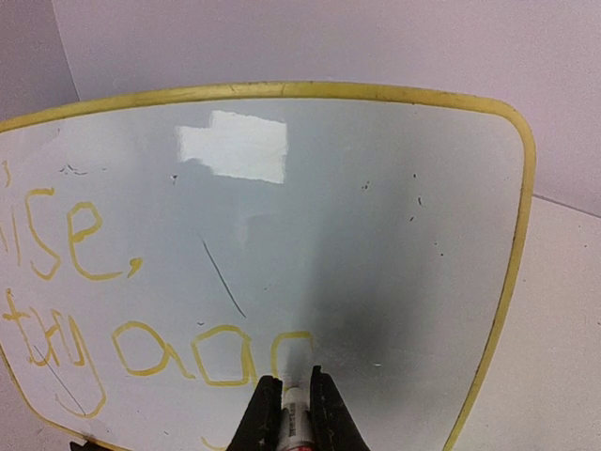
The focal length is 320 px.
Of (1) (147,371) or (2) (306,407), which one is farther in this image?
(1) (147,371)

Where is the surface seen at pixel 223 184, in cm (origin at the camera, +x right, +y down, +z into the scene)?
(-2.5, -1.5, 11.1)

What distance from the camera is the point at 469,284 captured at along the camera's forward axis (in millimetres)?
115

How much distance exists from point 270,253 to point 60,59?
31.15 inches

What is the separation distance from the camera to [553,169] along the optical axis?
0.372 meters

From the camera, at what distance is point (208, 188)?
11.2 cm

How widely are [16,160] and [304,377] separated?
0.169 meters

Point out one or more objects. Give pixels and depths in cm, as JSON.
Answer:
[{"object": "board", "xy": [356, 206], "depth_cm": 11.0}, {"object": "white marker", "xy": [293, 419], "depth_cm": 7.4}]

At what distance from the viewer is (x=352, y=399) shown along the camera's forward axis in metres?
0.131

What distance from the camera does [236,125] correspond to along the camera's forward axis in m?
0.105

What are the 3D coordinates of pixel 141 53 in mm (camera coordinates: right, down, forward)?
(-279, -318, 490)

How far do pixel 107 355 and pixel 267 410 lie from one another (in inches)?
4.38

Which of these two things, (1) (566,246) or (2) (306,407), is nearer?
(2) (306,407)

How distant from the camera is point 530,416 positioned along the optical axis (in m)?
0.183

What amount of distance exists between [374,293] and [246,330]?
0.053 metres

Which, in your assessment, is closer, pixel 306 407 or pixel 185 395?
pixel 306 407

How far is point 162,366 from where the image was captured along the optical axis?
0.444 feet

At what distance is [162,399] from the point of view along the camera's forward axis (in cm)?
14.1
